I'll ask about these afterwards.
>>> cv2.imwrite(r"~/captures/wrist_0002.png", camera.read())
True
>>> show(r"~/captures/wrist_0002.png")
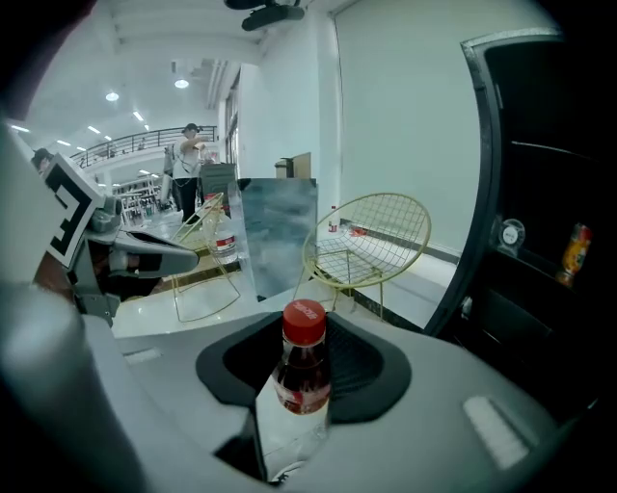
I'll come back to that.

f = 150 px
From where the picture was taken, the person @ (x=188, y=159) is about 150.2 cm away.
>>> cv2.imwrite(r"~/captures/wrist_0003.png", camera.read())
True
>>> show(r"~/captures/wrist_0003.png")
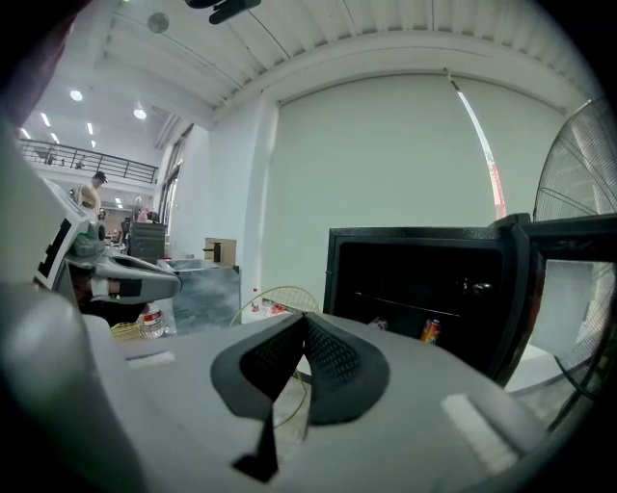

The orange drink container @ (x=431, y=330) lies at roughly 32.2 cm from the camera.
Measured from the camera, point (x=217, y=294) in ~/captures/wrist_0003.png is 95.0 cm away.
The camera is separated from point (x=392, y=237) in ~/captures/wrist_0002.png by 86.3 cm.
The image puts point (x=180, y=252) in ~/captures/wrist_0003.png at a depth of 181.0 cm.
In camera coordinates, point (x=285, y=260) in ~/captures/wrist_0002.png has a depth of 96.2 cm.
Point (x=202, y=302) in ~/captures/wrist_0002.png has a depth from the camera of 93.1 cm.
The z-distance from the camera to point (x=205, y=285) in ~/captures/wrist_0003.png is 87.9 cm.
